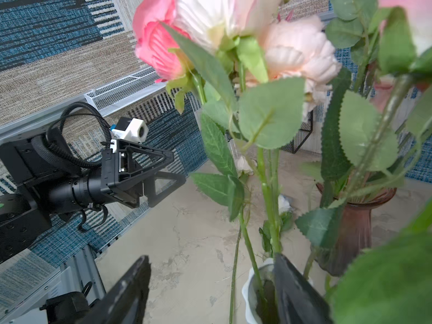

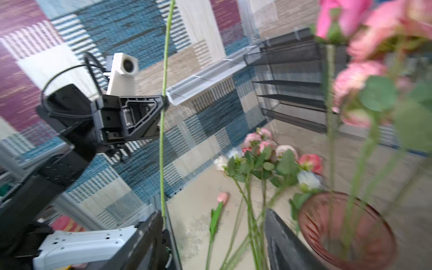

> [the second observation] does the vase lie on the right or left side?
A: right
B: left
A: right
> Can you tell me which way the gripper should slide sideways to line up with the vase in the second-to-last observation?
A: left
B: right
B: right
